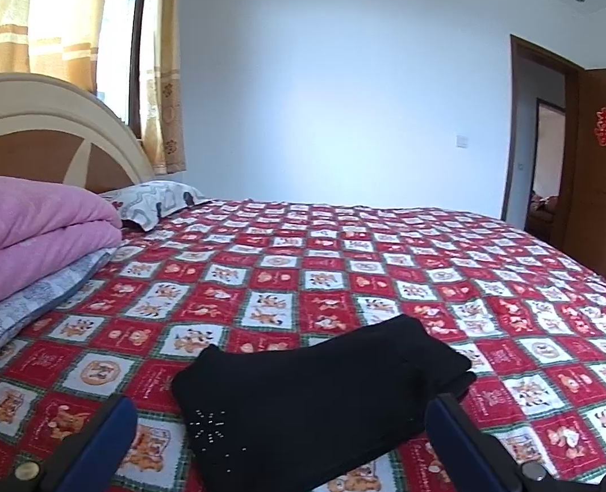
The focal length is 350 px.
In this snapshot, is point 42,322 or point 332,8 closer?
point 42,322

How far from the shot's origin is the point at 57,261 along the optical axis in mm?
439

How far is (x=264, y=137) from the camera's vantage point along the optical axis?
7.848ft

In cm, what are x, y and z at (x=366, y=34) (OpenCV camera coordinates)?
(47.9, -156.7, 219.0)

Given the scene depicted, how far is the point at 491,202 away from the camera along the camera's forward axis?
8.318 ft

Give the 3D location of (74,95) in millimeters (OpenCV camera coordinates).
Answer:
(-736, -537, 899)

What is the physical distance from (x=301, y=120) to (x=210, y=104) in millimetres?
660

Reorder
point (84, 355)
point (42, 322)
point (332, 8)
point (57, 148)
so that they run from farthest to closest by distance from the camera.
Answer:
point (332, 8) → point (57, 148) → point (42, 322) → point (84, 355)

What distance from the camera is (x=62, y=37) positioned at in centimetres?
82.5

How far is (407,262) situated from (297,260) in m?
0.282

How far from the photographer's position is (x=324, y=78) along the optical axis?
2.285 metres

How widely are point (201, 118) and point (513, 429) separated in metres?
2.522

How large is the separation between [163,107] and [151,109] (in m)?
0.062

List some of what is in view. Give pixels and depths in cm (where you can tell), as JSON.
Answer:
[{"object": "curtained window", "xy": [119, 24]}, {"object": "patterned pillow", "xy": [153, 200], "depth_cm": 103.1}]

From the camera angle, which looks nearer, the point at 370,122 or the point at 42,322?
the point at 42,322

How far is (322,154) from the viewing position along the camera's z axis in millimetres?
2434

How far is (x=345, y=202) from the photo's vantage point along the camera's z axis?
2.531 metres

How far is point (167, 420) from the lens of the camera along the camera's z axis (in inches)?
11.40
